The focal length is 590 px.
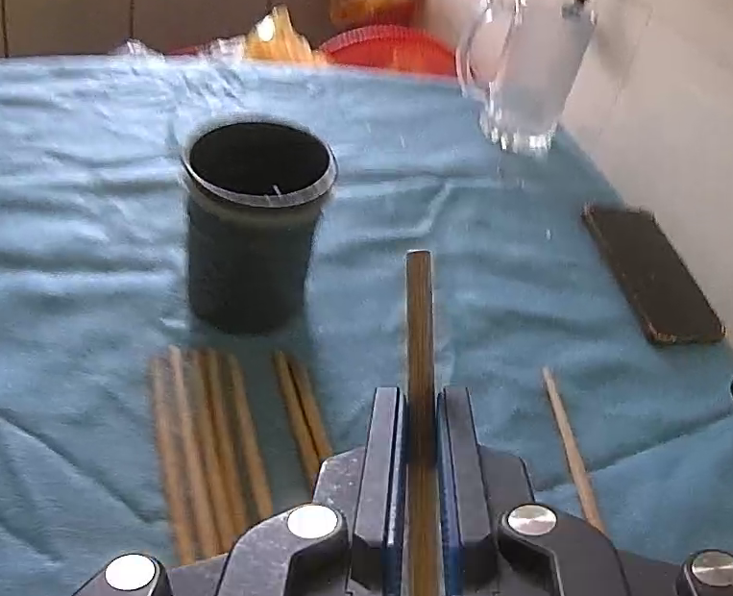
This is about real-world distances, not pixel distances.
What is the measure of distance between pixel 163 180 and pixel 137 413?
20.9cm

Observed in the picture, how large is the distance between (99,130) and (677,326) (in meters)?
0.505

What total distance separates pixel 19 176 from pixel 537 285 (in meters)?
0.412

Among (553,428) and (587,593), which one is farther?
(553,428)

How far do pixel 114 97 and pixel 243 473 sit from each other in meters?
0.397

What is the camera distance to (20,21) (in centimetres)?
124.4

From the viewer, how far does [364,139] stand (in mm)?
528

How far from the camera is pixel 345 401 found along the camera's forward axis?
12.89 inches

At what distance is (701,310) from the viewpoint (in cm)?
43.0

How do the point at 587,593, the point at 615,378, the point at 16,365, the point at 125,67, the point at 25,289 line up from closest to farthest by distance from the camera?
1. the point at 587,593
2. the point at 16,365
3. the point at 25,289
4. the point at 615,378
5. the point at 125,67

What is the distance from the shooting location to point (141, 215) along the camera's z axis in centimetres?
40.0

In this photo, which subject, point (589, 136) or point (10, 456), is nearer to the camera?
point (10, 456)

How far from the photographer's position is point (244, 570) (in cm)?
6.8

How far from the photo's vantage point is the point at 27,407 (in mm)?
277

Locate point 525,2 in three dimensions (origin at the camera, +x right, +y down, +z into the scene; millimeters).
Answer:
(149, -283, 501)

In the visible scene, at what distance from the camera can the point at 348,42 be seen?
1009mm

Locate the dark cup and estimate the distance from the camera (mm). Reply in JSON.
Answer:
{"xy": [255, 227], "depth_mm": 288}

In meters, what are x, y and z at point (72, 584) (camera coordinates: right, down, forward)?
(-0.135, 0.131, 0.221)
